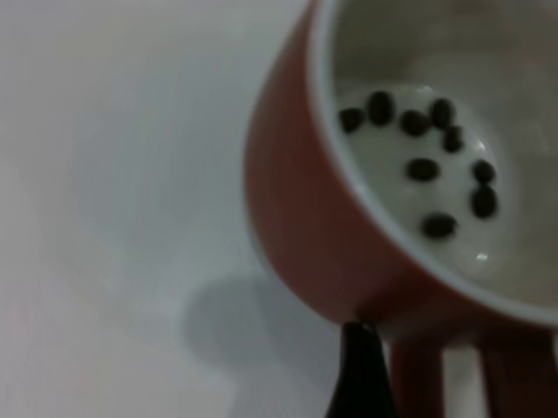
What's the z-distance of the point at <456, 212> from the camera in metres? Just the number.
0.181

What depth does the camera see the point at <147, 91> at in metres? Just the number.
0.174

distance from camera to the point at <515, 119> in metres? Just the number.
0.185

How far from the point at <529, 145> is the point at <147, 91> in metres? Just the number.
0.131

What's the depth to the point at <382, 190> in metres? Just the number.
0.179

Estimate the real-world distance between the point at <456, 212> and the point at <515, 119>. In metres, please. Just the number.
0.038

Please report the distance between the lens and the point at <133, 137>. In metres, please. Just the number.
0.170

I'd like to know the distance between the point at <227, 116> and the point at <382, 190>. In metres, please. Just the number.
0.058

